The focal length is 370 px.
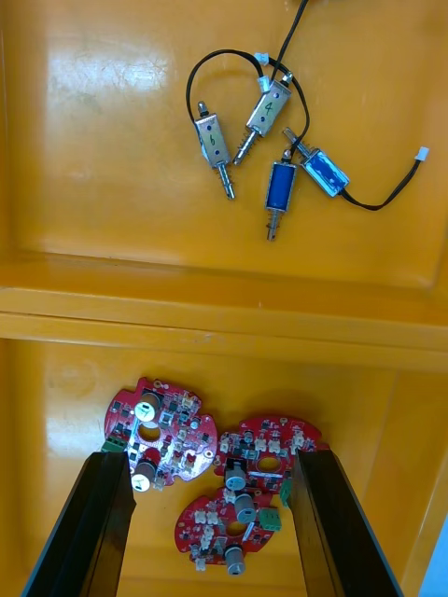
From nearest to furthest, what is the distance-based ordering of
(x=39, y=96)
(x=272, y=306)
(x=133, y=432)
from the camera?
(x=272, y=306) < (x=39, y=96) < (x=133, y=432)

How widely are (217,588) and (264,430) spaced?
0.623 ft

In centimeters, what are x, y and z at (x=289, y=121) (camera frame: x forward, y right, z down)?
(23.4, 4.8, -10.8)

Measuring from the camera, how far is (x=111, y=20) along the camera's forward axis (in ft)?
0.710

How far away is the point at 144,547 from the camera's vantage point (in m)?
0.335

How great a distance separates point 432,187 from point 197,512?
1.012ft

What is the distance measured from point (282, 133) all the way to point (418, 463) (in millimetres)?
245

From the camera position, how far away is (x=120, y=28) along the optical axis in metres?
0.218

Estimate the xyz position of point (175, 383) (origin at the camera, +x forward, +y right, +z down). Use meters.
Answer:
(0.285, -0.031, 0.074)

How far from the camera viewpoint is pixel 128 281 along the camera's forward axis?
0.224m

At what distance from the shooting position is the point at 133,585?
13.47 inches

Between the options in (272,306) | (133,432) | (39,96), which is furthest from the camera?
(133,432)

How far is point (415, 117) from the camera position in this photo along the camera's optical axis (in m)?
0.234

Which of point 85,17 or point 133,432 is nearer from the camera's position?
point 85,17

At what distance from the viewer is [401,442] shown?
0.905 feet

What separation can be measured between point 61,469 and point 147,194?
24.3cm

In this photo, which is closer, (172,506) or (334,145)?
(334,145)

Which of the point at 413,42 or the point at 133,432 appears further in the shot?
the point at 133,432

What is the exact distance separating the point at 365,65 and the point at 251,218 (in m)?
0.116

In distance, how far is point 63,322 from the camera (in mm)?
202

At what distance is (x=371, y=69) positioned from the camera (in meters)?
0.225

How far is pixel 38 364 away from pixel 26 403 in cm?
3.8

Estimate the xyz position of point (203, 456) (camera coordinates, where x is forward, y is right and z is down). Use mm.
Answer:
(291, -9, 133)
